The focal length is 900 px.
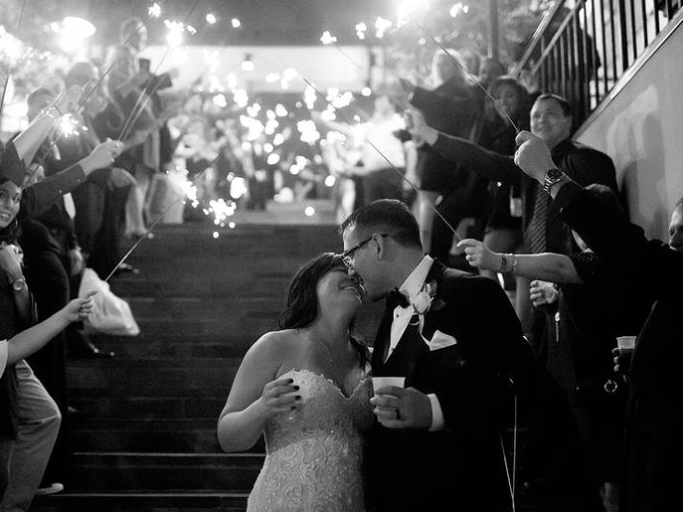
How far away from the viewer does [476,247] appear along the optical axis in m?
3.41

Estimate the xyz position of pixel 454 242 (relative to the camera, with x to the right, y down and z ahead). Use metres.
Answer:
(0.92, -0.11, 7.34)

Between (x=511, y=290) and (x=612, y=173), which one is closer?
(x=612, y=173)

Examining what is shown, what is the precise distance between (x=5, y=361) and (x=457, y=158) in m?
2.90

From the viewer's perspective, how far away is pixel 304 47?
894 inches

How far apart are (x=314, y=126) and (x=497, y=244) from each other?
11.6m

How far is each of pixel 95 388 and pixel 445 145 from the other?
2962 millimetres

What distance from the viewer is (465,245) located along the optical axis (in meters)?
3.41

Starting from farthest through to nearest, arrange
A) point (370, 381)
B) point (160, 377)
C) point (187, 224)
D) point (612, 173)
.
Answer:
1. point (187, 224)
2. point (160, 377)
3. point (612, 173)
4. point (370, 381)

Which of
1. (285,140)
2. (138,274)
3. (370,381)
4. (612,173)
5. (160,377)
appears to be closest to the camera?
(370,381)

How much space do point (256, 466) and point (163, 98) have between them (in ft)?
17.2

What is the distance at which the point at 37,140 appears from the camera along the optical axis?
4.86 meters

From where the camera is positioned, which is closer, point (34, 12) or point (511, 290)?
point (511, 290)

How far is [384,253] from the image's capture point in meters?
3.24

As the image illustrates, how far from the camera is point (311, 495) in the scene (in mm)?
3279

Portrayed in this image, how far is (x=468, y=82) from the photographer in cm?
791

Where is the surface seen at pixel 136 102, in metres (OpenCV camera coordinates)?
(-1.77, -1.33, 7.75)

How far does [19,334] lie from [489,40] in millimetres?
7167

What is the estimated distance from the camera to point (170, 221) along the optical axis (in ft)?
41.8

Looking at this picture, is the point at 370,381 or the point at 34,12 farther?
the point at 34,12

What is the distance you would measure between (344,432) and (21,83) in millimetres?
11259

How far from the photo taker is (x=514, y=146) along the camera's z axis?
6456 millimetres

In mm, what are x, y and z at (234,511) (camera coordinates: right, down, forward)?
(-587, 1397, 4897)
